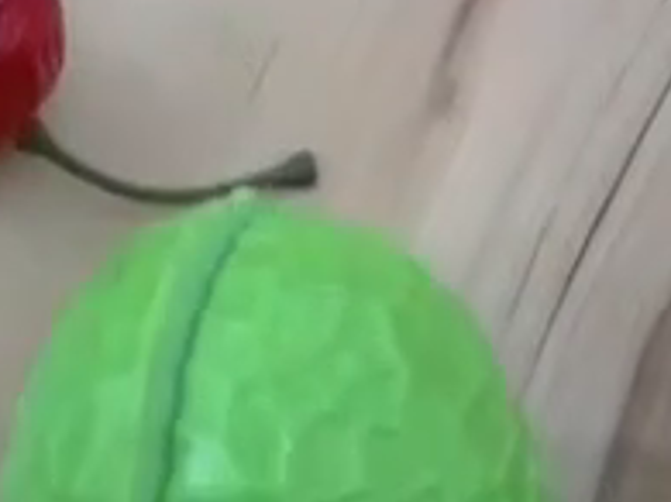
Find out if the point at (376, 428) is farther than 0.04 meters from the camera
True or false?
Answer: True.
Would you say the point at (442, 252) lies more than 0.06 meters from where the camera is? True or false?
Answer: True.
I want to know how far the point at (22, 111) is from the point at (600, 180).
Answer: 0.073 meters.
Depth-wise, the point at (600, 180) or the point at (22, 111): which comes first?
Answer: The point at (22, 111).
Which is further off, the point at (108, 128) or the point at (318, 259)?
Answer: The point at (108, 128).
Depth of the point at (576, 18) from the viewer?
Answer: 0.152 meters.
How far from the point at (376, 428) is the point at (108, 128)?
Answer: 0.066 meters.
